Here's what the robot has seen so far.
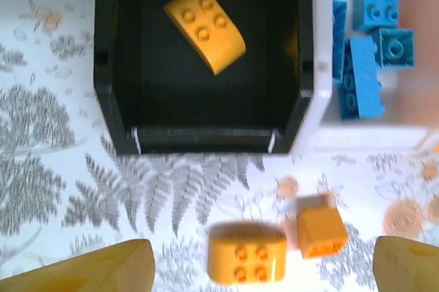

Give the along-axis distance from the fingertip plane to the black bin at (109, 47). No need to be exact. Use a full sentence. For the fingertips to be even with the black bin at (109, 47), the arm must advance 10 cm.
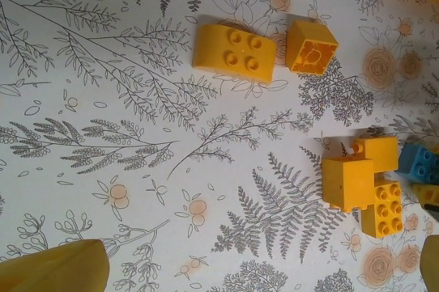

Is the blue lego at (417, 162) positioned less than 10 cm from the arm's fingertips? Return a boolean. False
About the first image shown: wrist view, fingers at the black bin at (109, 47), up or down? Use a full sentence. To point straight at the black bin at (109, 47), the robot's hand shifts in its camera picture up.
